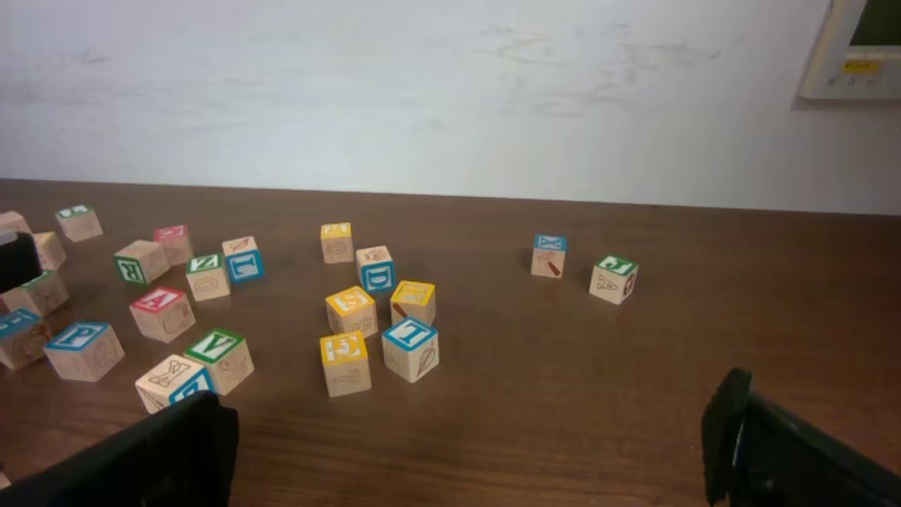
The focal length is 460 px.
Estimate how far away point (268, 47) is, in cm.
55.9
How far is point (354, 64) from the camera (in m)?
0.559
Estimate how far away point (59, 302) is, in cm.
41.7
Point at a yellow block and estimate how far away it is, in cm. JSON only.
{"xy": [342, 347], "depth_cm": 32.1}
